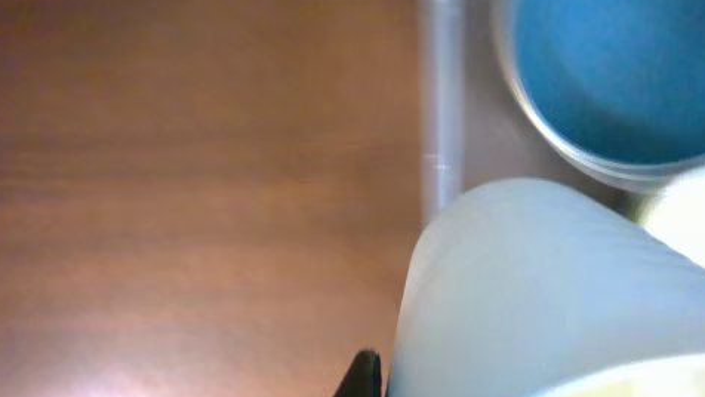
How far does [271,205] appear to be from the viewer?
373 mm

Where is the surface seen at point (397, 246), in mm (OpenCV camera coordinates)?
(35, 37, 370)

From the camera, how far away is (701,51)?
312 mm

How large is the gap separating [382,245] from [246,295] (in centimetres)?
11.2

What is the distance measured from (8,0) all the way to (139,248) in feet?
0.665

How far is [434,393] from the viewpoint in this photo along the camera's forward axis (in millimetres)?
67

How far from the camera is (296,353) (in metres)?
0.379

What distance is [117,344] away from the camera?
38.5 centimetres

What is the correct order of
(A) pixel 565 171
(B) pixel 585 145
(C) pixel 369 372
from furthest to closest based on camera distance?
(A) pixel 565 171 > (B) pixel 585 145 > (C) pixel 369 372

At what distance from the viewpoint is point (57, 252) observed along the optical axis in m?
0.383

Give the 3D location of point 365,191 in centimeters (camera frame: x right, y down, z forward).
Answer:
(1.0, -0.5, 36.9)

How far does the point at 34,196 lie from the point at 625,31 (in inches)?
17.72

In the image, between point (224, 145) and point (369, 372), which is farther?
point (224, 145)

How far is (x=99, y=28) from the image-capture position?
0.371 meters

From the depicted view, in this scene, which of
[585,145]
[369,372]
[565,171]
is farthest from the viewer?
[565,171]

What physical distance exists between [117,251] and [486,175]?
0.287 meters

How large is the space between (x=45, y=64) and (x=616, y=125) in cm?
41.8

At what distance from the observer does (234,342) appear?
381 millimetres

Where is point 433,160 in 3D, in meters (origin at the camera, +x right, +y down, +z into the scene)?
(0.062, -0.029, 0.364)

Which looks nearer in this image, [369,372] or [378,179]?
[369,372]

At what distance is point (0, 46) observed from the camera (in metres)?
0.376

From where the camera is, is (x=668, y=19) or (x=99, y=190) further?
(x=99, y=190)

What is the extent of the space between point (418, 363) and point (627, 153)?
293mm
